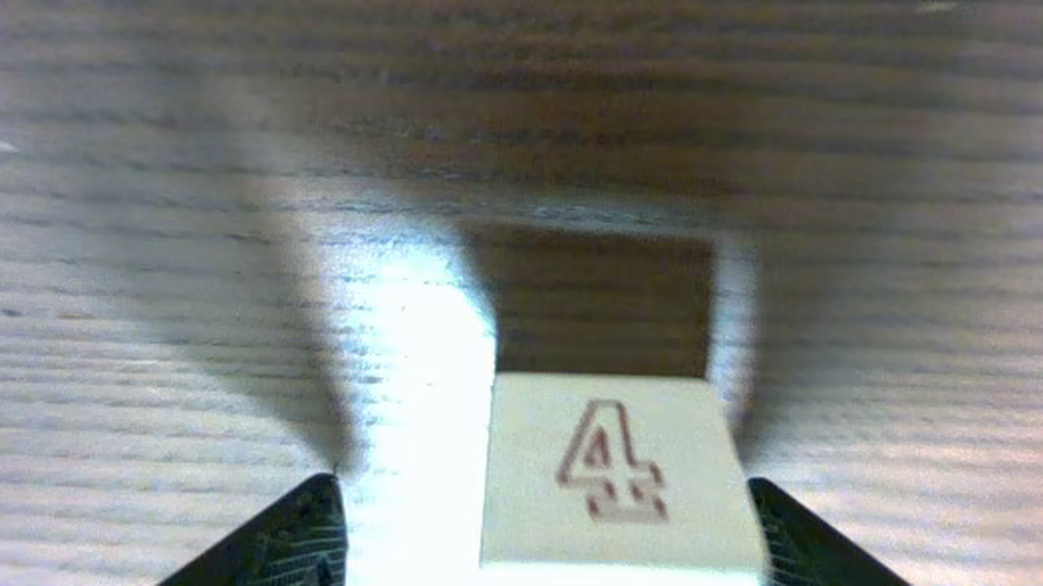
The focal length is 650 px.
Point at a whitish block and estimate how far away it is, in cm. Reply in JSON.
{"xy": [624, 557], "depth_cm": 6.5}
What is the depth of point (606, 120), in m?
0.069
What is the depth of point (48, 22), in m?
0.063
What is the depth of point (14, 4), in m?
0.062
